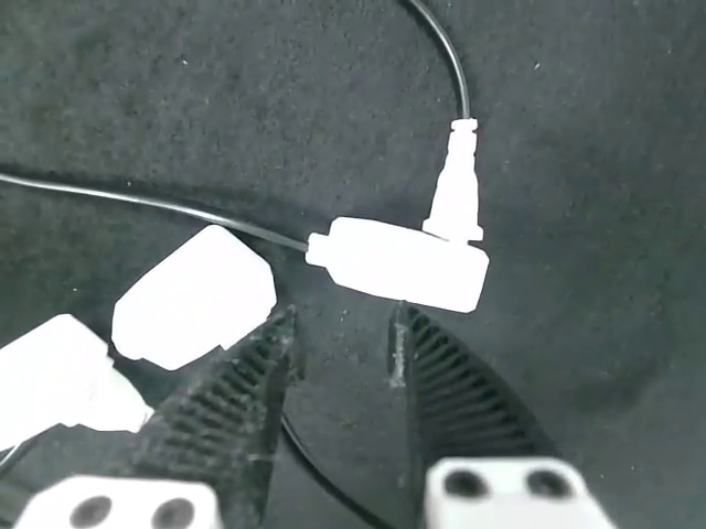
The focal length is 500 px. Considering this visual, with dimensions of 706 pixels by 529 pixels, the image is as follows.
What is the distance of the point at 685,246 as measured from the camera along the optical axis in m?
0.190

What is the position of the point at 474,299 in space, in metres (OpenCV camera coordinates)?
(0.042, 0.014, 0.164)

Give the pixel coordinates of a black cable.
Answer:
[448,44]

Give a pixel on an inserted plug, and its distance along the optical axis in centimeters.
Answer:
(458, 187), 16.4 centimeters

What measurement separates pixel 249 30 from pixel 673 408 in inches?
8.81

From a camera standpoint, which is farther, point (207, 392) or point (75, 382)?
point (75, 382)

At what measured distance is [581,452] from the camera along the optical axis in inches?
8.57

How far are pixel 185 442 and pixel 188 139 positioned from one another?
10.7 centimetres

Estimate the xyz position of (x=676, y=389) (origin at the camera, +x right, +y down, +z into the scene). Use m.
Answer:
(0.139, 0.055, 0.211)

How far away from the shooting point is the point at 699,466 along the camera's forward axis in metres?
0.225

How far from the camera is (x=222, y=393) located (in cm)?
10.0

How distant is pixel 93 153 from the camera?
0.535 feet

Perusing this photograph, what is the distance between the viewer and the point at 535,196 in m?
0.179

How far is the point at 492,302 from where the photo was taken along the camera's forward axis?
192mm

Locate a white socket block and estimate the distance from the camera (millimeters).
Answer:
(403, 265), 160 millimeters

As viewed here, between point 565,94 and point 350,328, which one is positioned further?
point 350,328

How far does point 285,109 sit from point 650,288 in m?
0.153

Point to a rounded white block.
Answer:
(193,292)

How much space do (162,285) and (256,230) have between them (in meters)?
0.035

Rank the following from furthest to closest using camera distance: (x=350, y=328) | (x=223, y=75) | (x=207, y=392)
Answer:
(x=350, y=328)
(x=223, y=75)
(x=207, y=392)

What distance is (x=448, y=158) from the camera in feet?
0.549
